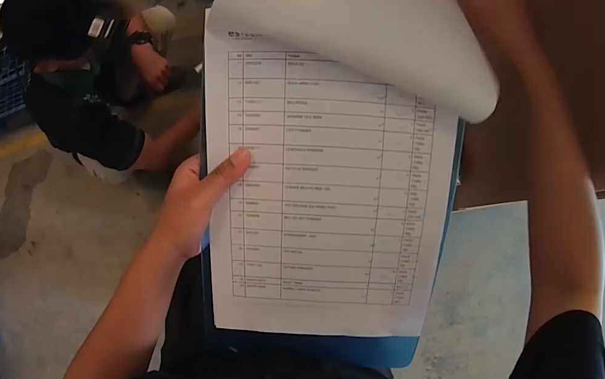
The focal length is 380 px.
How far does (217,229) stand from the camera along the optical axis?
331mm

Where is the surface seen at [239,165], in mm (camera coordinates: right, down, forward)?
(-51, -20, 305)

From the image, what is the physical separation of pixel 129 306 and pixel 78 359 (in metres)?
0.09

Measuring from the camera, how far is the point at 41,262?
1.34m

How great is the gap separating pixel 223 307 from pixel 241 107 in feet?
0.63

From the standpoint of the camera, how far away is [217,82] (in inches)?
11.55

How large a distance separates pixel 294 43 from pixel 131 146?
2.506 ft

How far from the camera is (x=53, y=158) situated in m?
1.39

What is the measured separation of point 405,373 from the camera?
4.457 ft

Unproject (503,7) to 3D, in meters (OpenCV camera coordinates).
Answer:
(0.174, -0.160, 0.265)

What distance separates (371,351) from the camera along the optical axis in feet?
1.21

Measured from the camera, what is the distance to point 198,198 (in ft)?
0.97

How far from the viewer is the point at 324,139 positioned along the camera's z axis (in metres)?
0.31

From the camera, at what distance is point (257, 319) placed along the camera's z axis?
0.35 m

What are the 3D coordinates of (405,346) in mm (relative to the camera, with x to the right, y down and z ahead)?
(111, 165, 366)
